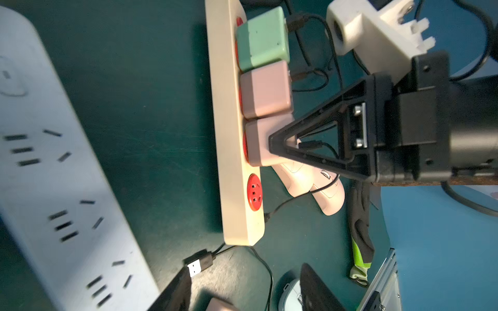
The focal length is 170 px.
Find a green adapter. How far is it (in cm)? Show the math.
Position in the image: (262, 38)
Endpoints: (237, 44), (287, 33)
Span in pixels = √((287 - 237)² + (44 - 33)²) = 51 px
True span ≈ 4.5 cm
Depth = focal length · true span / span in pixels = 170 · 4.5 / 51 = 15.0 cm
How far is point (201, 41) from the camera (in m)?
0.194
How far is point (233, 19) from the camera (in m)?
0.163
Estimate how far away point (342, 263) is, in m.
0.360
